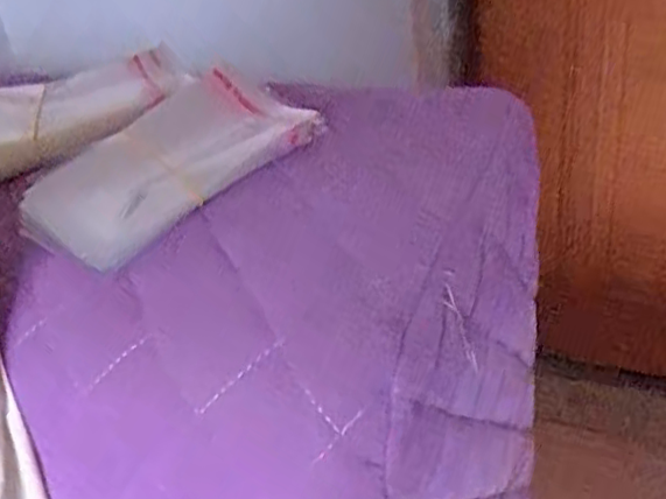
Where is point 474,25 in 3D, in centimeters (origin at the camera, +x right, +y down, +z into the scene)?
(5.5, -8.8, 29.2)

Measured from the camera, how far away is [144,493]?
0.228 m

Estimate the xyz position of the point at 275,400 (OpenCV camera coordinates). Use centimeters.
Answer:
(-1.5, 4.1, 19.9)

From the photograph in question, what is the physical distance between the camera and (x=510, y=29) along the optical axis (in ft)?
0.855

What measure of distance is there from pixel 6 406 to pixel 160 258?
71 millimetres

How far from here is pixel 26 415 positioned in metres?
0.245

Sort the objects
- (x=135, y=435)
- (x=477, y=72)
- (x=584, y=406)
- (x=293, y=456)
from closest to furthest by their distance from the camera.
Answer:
1. (x=293, y=456)
2. (x=135, y=435)
3. (x=477, y=72)
4. (x=584, y=406)

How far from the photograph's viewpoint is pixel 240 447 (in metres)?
0.204

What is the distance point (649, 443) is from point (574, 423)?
0.338ft

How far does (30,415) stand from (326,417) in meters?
0.112

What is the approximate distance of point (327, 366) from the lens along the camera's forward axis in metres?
0.201

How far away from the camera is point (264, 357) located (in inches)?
8.14

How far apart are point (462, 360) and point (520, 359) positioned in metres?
0.102

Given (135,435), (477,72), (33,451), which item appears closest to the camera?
(135,435)

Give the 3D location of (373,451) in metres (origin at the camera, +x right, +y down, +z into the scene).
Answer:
(0.011, 0.055, 0.199)

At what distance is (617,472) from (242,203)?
955 mm

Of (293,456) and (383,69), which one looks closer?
(293,456)

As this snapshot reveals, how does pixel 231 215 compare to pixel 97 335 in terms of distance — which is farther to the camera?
pixel 231 215

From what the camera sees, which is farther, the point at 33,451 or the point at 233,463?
the point at 33,451

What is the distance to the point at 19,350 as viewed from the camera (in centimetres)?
24.2

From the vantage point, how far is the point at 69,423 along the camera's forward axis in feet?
0.775

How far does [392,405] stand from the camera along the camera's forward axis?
20.1 cm
